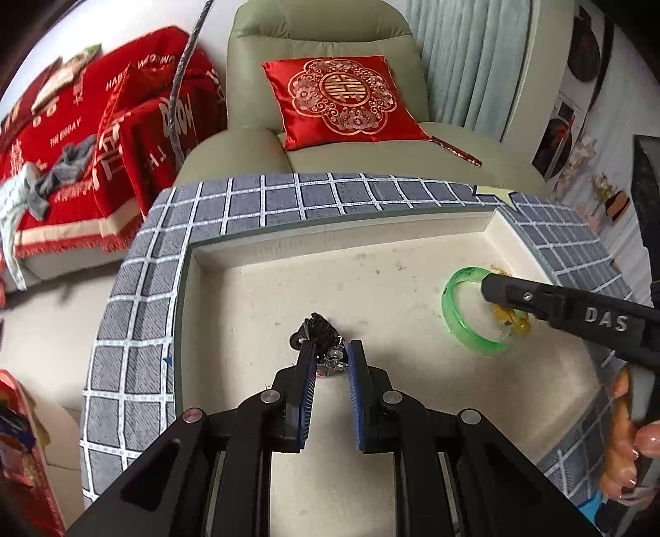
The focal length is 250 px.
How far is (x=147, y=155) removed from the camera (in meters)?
0.453

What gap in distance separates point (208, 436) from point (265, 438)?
0.020 meters

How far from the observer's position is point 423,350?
15.8 centimetres

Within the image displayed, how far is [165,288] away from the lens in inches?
7.11

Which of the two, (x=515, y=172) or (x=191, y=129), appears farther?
(x=191, y=129)

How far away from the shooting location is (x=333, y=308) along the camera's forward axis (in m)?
0.174

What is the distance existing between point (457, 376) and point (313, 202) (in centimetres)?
21.1

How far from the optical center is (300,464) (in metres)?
0.113

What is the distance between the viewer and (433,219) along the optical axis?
8.25 inches

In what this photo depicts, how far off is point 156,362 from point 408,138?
2.420 ft

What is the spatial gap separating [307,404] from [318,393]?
6.0cm

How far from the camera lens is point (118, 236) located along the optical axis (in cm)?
51.9

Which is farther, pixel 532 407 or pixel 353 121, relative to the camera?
pixel 353 121

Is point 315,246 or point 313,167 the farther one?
point 313,167

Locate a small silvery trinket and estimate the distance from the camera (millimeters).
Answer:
(330, 364), 136 millimeters

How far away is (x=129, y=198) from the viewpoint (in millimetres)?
497

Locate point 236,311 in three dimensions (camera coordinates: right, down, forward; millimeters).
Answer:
(-67, 20, 168)

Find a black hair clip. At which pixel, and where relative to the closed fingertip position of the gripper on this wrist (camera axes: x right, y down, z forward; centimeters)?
(316, 331), offset (-0.9, -0.9, 0.3)

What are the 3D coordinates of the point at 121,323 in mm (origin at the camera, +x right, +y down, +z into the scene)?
(-172, 34, 152)

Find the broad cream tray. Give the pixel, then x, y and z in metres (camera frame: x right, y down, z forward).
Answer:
[330, 244], at (-0.002, -0.030, 0.201)
